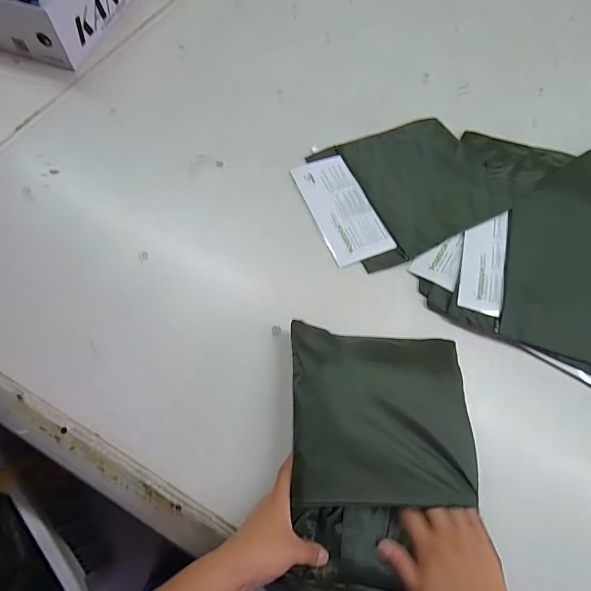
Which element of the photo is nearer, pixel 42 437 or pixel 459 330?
pixel 42 437

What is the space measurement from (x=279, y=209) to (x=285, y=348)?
9.60 inches

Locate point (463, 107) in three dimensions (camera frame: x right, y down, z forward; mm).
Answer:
(361, -406, 793)

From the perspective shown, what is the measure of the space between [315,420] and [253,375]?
132 millimetres

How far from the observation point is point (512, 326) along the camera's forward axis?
0.586 meters

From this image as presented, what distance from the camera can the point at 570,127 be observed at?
2.659 ft

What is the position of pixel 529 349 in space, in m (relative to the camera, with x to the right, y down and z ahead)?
(0.351, 0.079, 0.583)

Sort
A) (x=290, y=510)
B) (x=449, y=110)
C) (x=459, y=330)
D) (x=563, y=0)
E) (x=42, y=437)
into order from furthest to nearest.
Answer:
(x=563, y=0) → (x=449, y=110) → (x=459, y=330) → (x=42, y=437) → (x=290, y=510)

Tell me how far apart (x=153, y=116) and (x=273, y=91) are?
0.818 feet

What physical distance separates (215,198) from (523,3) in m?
1.007

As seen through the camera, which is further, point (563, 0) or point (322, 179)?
point (563, 0)

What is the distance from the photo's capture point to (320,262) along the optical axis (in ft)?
2.039

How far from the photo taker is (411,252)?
25.00 inches

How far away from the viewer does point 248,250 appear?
621 mm

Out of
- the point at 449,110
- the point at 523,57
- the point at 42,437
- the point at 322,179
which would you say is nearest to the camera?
the point at 42,437

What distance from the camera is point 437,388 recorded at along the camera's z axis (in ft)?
1.710

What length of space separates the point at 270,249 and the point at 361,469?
0.347 m

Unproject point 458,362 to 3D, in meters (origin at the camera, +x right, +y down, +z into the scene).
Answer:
(0.243, 0.097, 0.578)

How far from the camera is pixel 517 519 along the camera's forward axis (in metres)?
0.538

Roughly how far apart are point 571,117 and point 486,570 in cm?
89.2

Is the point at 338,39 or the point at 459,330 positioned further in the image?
the point at 338,39

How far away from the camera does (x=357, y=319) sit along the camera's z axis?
59.5 centimetres

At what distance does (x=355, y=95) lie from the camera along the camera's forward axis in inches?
30.41
